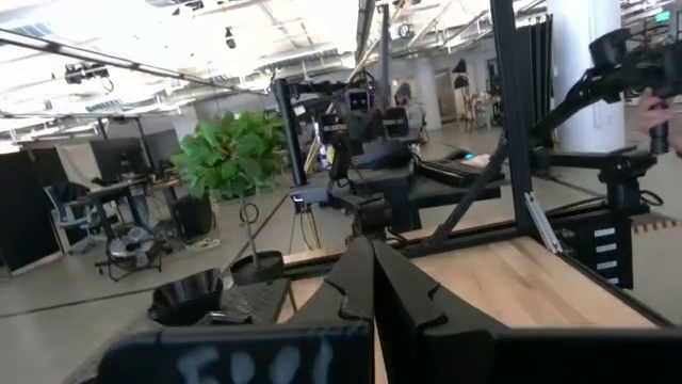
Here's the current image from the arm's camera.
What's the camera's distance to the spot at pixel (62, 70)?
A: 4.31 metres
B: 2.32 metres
A

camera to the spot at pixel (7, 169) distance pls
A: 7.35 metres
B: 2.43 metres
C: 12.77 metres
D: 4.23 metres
D

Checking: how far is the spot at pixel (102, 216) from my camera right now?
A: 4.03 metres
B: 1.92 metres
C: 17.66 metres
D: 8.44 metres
A

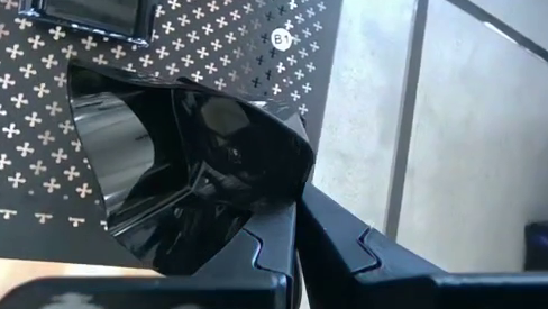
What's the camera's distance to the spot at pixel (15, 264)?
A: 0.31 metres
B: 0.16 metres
A

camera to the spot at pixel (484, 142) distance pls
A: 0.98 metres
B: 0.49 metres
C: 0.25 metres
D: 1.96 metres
D

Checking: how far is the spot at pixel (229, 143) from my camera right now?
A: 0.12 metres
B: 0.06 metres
A

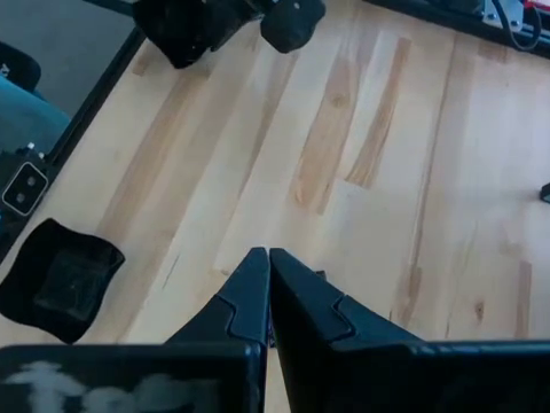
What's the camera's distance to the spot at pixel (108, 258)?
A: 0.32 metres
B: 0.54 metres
A

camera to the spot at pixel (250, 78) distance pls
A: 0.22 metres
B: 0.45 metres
B

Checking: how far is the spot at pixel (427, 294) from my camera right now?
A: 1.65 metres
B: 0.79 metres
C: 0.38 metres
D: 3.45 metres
C

